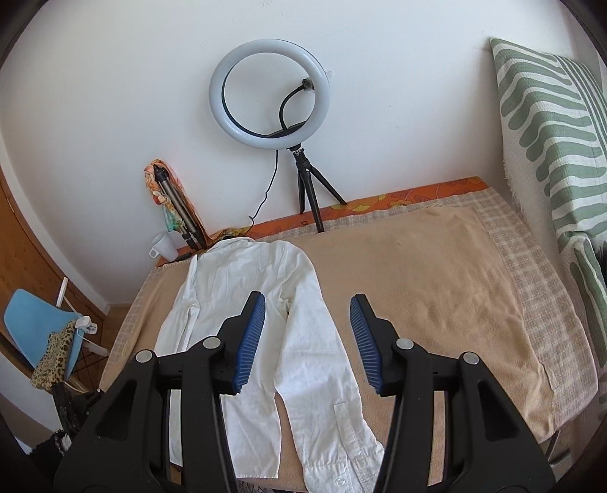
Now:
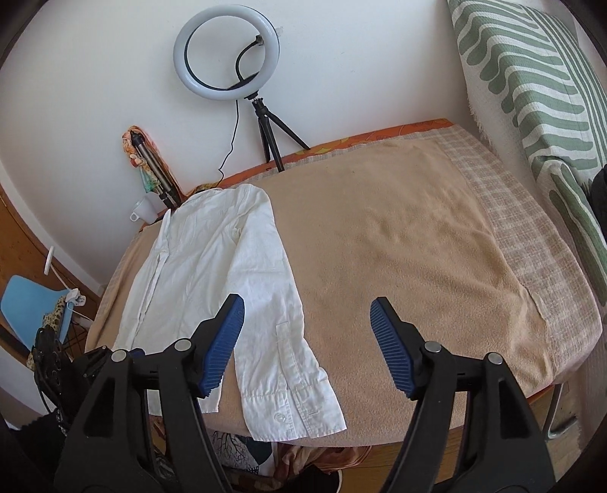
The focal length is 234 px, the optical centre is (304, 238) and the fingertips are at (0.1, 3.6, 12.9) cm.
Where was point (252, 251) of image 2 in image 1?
[305, 331]
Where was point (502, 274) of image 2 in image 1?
[527, 357]
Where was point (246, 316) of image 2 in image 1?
[302, 395]
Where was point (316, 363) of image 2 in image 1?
[374, 439]
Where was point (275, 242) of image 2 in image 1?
[327, 320]
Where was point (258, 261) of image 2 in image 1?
[312, 342]
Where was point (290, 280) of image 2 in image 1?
[346, 363]
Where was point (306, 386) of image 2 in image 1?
[365, 457]
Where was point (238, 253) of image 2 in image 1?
[290, 332]
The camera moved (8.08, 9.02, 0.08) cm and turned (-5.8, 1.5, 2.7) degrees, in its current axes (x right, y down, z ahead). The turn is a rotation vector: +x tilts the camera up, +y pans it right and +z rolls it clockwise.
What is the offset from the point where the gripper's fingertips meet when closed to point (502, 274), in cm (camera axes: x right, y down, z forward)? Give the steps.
Match in image 1: (527, 357)
Lens distortion: too large to triangulate
Depth ~ 20.1 cm
Right of the camera ~ 23.5 cm
Down from the camera ~ 4.2 cm
Offset = (right, down, depth) - fingertips = (23.5, 4.2, 20.1) - (0.1, 3.6, 12.9) = (23.4, 0.6, 7.2) cm
Between the fingers? no
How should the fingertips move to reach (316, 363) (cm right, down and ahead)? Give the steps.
Match in image 1: (374, 439)
Lens distortion: too large to triangulate
Depth ~ 22.6 cm
Right of the camera ~ 1.3 cm
Down from the camera ~ 13.5 cm
Offset = (right, down, depth) - fingertips = (1.3, 13.5, 22.6) - (0.1, 3.6, 12.9) = (1.2, 9.9, 9.7) cm
Between the fingers? no
